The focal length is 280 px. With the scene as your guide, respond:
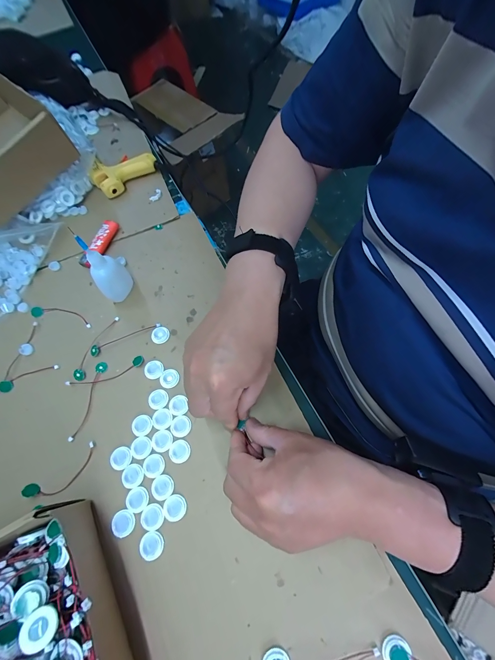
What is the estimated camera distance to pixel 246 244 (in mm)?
287

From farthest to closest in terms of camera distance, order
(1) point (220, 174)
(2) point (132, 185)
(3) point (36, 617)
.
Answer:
(1) point (220, 174), (2) point (132, 185), (3) point (36, 617)

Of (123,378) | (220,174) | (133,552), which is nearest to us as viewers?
(133,552)

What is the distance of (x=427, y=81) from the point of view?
0.205 m

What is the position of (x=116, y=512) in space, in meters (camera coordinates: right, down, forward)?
(-0.132, 0.184, 0.280)

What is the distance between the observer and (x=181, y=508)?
28.0 centimetres

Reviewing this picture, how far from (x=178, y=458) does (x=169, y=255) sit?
27.6 cm

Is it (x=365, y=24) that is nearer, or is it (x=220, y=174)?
(x=365, y=24)

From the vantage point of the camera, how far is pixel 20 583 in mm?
221

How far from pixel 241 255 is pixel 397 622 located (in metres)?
0.360

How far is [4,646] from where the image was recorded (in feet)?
0.620

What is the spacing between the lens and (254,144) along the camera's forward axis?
1.612 meters

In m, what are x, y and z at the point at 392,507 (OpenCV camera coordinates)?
(0.111, 0.136, 0.212)

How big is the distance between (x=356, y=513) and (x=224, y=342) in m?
0.173

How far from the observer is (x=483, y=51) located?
0.174 metres

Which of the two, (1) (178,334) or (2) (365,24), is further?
(1) (178,334)

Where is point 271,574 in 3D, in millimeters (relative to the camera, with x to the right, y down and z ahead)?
(22, 227, 257)

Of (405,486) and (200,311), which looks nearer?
(405,486)

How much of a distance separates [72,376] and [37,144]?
335 mm

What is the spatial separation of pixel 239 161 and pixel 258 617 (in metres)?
1.687

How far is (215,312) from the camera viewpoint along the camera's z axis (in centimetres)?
28.1

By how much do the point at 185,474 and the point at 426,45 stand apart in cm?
42.6

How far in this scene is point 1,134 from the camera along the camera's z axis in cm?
48.4
